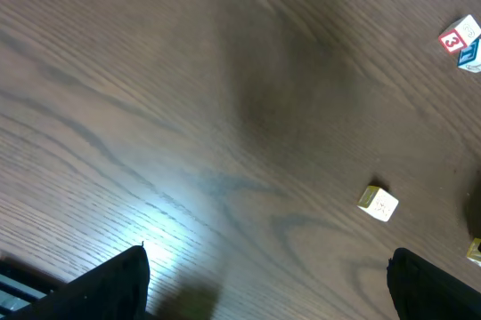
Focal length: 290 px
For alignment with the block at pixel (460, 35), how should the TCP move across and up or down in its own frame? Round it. Right 9 in, then up 2 in
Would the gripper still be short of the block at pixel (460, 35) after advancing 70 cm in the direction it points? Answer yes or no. No
